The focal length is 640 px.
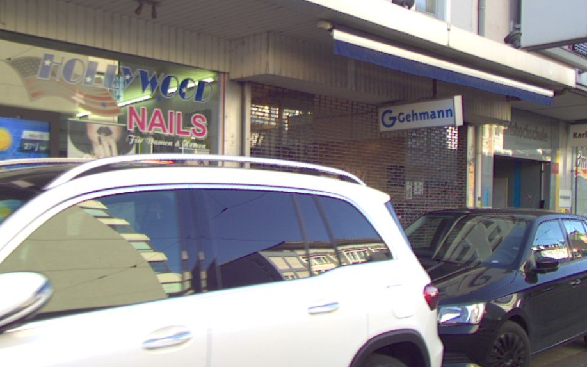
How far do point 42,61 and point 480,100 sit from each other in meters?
7.85

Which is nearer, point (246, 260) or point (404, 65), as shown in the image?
point (246, 260)

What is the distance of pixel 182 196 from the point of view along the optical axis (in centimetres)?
264

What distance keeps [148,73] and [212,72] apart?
119 cm

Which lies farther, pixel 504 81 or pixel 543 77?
pixel 543 77

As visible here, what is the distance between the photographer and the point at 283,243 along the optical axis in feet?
10.5

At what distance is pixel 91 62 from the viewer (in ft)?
21.8

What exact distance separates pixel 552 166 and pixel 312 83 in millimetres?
8943

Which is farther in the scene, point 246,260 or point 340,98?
point 340,98

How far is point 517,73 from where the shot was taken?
418 inches

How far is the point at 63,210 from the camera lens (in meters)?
2.18

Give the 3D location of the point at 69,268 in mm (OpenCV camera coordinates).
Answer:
(-1261, 460, 3424)

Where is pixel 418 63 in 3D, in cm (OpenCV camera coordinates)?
(152, -144, 834)

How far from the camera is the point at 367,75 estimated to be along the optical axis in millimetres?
9103

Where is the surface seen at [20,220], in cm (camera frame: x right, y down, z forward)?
(-93, 12, 206)

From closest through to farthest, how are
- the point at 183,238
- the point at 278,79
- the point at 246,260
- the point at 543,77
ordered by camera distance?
the point at 183,238 → the point at 246,260 → the point at 278,79 → the point at 543,77

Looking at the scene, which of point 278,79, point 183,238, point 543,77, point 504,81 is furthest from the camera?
point 543,77

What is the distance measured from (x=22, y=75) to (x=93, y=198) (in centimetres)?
429

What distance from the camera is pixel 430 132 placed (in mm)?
11466

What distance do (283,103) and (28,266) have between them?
237 inches

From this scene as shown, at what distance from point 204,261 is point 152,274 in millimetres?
633

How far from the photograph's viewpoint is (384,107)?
10.0 m

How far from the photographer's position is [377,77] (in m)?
9.26
